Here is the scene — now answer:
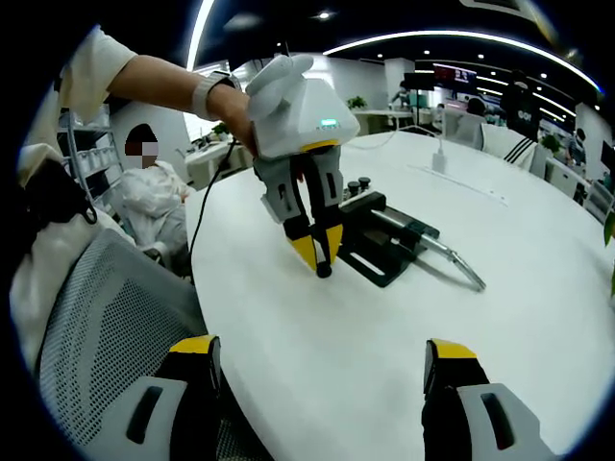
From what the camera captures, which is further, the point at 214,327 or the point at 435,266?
the point at 435,266

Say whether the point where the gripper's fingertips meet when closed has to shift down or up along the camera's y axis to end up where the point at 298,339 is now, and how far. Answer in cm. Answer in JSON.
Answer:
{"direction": "down", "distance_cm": 2.7}

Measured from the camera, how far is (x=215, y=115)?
0.569ft

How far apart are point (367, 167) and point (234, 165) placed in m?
3.901

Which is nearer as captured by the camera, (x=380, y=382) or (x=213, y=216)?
(x=380, y=382)

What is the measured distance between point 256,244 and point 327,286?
0.140 m

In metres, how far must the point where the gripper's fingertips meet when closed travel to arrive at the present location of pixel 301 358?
0.055

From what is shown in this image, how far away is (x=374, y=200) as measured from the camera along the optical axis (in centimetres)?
27.3

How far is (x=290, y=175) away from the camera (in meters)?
0.181

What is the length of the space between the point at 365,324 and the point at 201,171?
3000mm

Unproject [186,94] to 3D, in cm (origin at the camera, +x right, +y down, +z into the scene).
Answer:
(-16.0, -18.4, 16.0)

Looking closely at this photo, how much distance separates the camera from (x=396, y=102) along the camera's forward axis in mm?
3283

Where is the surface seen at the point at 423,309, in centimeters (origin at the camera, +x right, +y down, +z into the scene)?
(10.7, 6.6, 17.8)

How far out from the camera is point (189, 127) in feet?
9.902

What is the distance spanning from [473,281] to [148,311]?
38.1 cm

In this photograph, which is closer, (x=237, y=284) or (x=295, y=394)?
(x=295, y=394)

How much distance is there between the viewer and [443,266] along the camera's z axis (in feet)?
0.713

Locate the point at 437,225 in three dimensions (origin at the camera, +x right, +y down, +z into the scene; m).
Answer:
(0.190, -0.030, 0.281)

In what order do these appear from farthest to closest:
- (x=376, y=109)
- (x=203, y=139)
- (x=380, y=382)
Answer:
(x=376, y=109), (x=203, y=139), (x=380, y=382)

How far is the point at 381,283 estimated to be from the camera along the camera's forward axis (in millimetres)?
209

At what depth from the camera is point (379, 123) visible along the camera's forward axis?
351.5cm

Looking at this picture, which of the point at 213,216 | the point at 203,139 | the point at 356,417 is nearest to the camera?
the point at 356,417

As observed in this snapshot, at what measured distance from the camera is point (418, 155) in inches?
23.63

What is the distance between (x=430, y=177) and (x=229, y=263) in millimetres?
483

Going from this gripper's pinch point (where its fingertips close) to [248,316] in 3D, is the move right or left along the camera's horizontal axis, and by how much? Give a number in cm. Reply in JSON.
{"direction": "left", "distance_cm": 7.8}

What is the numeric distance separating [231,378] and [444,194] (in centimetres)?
46.8

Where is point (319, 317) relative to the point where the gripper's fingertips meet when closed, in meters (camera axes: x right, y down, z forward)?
(-0.002, 0.011, 0.067)
